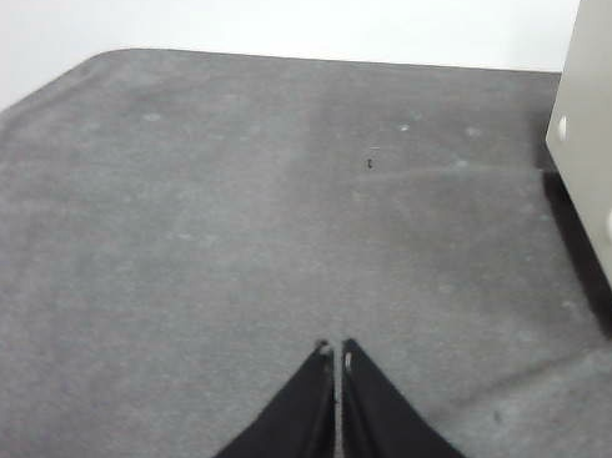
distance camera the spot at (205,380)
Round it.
I'd say 0.27 meters.
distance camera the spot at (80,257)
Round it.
I'd say 0.36 meters.
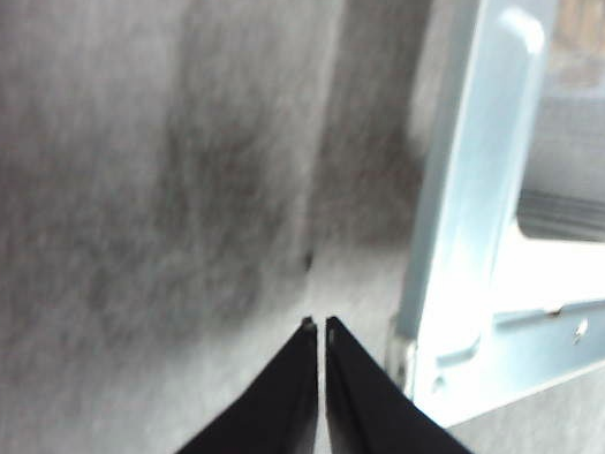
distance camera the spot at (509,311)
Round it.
I'd say 0.13 meters.
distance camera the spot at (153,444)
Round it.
I'd say 0.12 meters.
